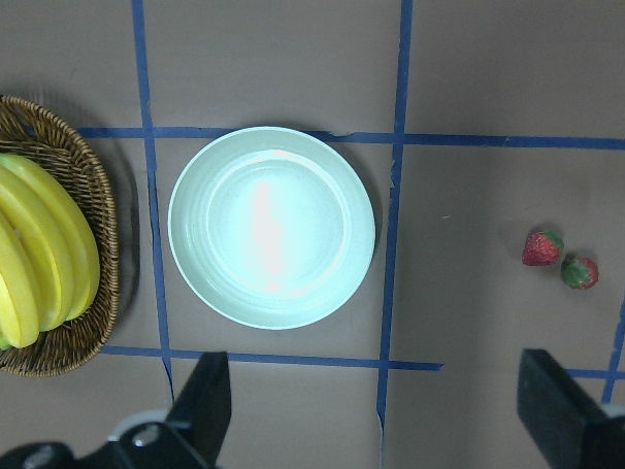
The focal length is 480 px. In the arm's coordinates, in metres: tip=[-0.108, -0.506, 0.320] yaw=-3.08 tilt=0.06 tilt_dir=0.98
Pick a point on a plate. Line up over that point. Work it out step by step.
Plate: at (271, 227)
Going straight down, the gripper lands at: (370, 205)
Gap right in the picture ≈ -0.096 m
Gap up in the picture ≈ -0.022 m
Picture right, in the arm's axes = (cos(yaw), sin(yaw)) = (cos(-3.08), sin(-3.08)) = (-0.998, -0.062)
Picture up, in the arm's axes = (-sin(yaw), cos(yaw)) = (0.062, -0.998)
Move = gap right × picture right + gap up × picture up = -0.096 × (-0.998, -0.062) + (-0.022) × (0.062, -0.998) = (0.094, 0.028) m
New position = tip + move = (-0.108, -0.506) + (0.094, 0.028) = (-0.014, -0.478) m
Distance to move = √(0.094² + 0.028²) = 0.098 m
Lined up before the move (within 0.02 m)? 0.098 ≥ 0.02, so no
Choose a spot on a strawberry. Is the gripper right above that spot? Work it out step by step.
Strawberry: at (544, 246)
Going straight down, the gripper lands at: (370, 205)
Gap right in the picture ≈ 0.159 m
Gap up in the picture ≈ -0.040 m
Picture right, in the arm's axes = (cos(yaw), sin(yaw)) = (cos(-3.08), sin(-3.08)) = (-0.998, -0.062)
Picture up, in the arm's axes = (-sin(yaw), cos(yaw)) = (0.062, -0.998)
Move = gap right × picture right + gap up × picture up = 0.159 × (-0.998, -0.062) + (-0.040) × (0.062, -0.998) = (-0.161, 0.030) m
New position = tip + move = (-0.108, -0.506) + (-0.161, 0.030) = (-0.269, -0.476) m
Distance to move = √((-0.161)² + 0.030²) = 0.164 m
Lined up (within 0.02 m)? 0.164 ≥ 0.02, so no
